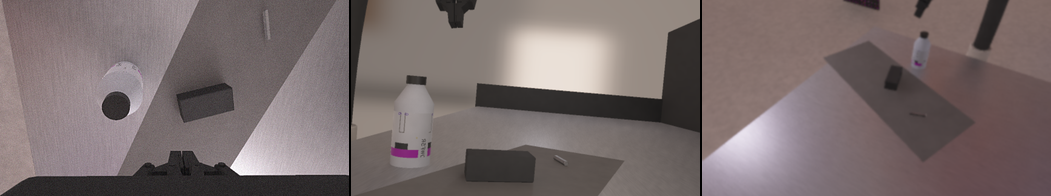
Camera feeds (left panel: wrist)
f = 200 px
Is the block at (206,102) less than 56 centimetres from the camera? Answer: yes
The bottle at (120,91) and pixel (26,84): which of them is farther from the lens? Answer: pixel (26,84)
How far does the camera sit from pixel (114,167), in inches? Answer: 15.9 inches
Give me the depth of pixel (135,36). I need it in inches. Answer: 12.9 inches
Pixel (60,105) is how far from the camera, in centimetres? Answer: 34.4 centimetres
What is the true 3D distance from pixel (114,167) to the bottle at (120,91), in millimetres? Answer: 237 millimetres
